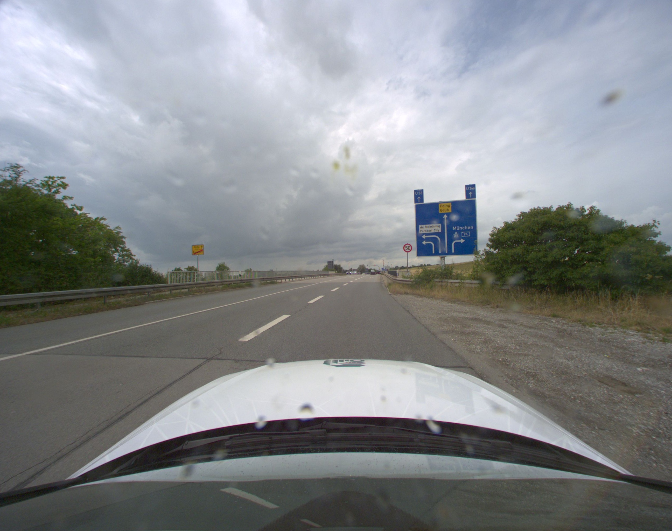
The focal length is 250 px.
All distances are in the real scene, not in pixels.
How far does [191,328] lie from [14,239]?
1030 centimetres

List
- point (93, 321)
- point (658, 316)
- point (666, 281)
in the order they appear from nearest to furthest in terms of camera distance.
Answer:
point (658, 316) < point (666, 281) < point (93, 321)

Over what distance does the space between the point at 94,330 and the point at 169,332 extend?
7.16ft

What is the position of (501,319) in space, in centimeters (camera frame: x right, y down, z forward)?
(419, 142, 656)

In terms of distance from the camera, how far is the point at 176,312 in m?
9.04

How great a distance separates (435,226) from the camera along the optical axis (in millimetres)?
16182

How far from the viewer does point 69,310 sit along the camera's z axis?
9.09 metres

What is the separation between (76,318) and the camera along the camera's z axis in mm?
8184

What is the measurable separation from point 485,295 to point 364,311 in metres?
4.90

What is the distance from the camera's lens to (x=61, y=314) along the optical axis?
8.44 m

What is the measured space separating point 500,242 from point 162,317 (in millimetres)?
11922

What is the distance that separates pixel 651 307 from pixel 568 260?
186 cm

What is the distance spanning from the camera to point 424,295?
39.3ft

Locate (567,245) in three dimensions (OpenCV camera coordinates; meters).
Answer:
(6.59, -0.54, 7.31)

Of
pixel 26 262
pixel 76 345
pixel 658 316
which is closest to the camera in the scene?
pixel 76 345

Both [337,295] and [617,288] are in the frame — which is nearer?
[617,288]

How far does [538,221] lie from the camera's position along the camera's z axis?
7647 millimetres

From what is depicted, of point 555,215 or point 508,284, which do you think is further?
point 508,284

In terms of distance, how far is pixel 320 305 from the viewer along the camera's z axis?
10121mm

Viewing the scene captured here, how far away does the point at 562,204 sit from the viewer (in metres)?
8.01

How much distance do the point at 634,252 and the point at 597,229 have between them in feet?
2.95

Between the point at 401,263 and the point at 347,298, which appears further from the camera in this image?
the point at 401,263

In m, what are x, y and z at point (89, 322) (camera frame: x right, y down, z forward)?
(-7.39, 1.71, 7.39)
